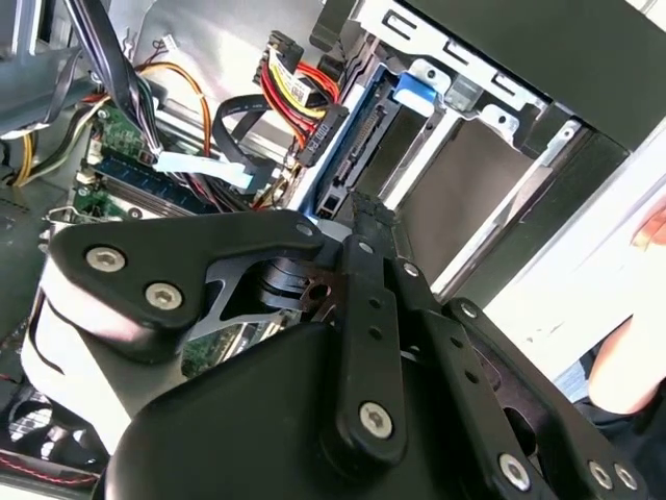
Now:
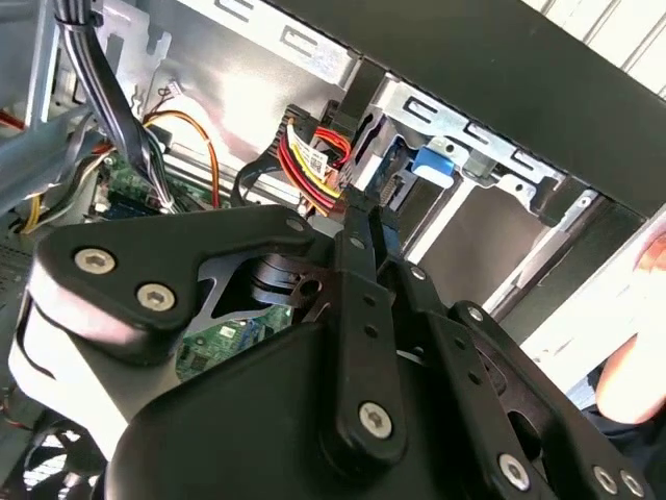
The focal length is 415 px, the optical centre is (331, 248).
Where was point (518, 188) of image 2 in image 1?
[501, 120]
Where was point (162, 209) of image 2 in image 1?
[154, 165]
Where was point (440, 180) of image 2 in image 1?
[422, 109]
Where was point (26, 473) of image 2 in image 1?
[11, 425]
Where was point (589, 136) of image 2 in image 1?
[571, 58]
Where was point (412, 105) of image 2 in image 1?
[391, 20]
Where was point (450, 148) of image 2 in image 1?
[431, 74]
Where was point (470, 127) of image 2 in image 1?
[450, 46]
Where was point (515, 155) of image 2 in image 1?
[496, 79]
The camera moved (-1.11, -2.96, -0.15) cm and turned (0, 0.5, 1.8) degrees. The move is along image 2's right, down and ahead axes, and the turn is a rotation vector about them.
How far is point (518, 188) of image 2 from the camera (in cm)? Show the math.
Same point in image 1: (501, 120)
Lens distortion: small
Corrected for the turn = (501, 120) rotated by (0, -0.5, -1.8) degrees = (493, 115)
Shift in y = 115 - 188 = -73 px
Pixels from centre = 115 - 248 = -133 px
Depth = (focal length * move down - pixels from centre * move ahead) / shift = (415 * (-2.96) - (-133) * (-0.15)) / (-73) = (-1228.4 - 19.95) / (-73) = -1248.35 / (-73) = 17.1 cm
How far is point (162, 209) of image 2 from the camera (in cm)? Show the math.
Same point in image 1: (154, 165)
Lens distortion: small
Corrected for the turn = (154, 165) rotated by (0, -0.5, -1.8) degrees = (147, 170)
Shift in y = 170 - 209 = -39 px
Pixels from centre = 170 - 248 = -78 px
Depth = (focal length * move down - pixels from centre * move ahead) / shift = (415 * (-2.96) - (-78) * (-0.15)) / (-39) = (-1228.4 - 11.7) / (-39) = -1240.1 / (-39) = 31.8 cm
